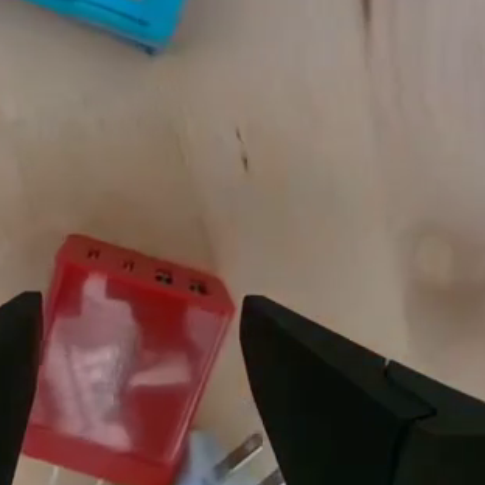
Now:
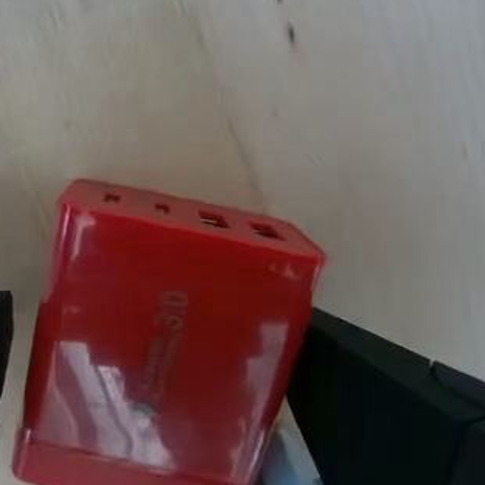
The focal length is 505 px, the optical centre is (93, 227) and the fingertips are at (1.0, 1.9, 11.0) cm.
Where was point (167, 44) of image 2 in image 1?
[158, 159]
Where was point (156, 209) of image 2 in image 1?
[124, 264]
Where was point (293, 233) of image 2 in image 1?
[218, 290]
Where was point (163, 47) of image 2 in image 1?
[156, 161]
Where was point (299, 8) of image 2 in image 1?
[253, 145]
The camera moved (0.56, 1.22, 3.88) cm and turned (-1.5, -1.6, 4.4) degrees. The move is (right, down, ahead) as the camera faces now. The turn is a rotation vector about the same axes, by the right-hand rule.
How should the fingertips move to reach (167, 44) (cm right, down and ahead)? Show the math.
Same point in image 1: (158, 159)
Lens distortion: small
With the camera's turn undone = (158, 159) rotated by (1.5, 1.6, -4.4) degrees = (167, 140)
Parallax in y = 140 - 44 = 96 px
Pixels from centre = 140 - 227 = -87 px
Depth = (focal length · move down - pixels from centre · move ahead) / parallax = (505 · 1.22 - (-87) · 3.88) / 96 = (616.1 - (-337.56)) / 96 = 953.66 / 96 = 9.9 cm
Right of the camera = (x - centre x) · depth / focal length = (167 - 93) · 9.9 / 505 = 1.5 cm
Down from the camera = (y - centre y) · depth / focal length = (44 - 227) · 9.9 / 505 = -3.6 cm
Offset = (right, down, depth) - fingertips = (1.5, -3.6, 9.9) - (1.0, 1.9, 11.0) = (0.5, -5.5, -1.1) cm
Between the fingers? no
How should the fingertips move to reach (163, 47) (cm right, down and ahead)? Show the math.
Same point in image 1: (156, 161)
Lens distortion: small
With the camera's turn undone = (156, 161) rotated by (1.5, 1.6, -4.4) degrees = (165, 142)
Parallax in y = 142 - 47 = 95 px
Pixels from centre = 142 - 227 = -85 px
Depth = (focal length · move down - pixels from centre · move ahead) / parallax = (505 · 1.22 - (-85) · 3.88) / 95 = (616.1 - (-329.8)) / 95 = 945.9 / 95 = 10.0 cm
Right of the camera = (x - centre x) · depth / focal length = (163 - 93) · 10.0 / 505 = 1.4 cm
Down from the camera = (y - centre y) · depth / focal length = (47 - 227) · 10.0 / 505 = -3.6 cm
Offset = (right, down, depth) - fingertips = (1.4, -3.6, 10.0) - (1.0, 1.9, 11.0) = (0.4, -5.5, -1.0) cm
Between the fingers? no
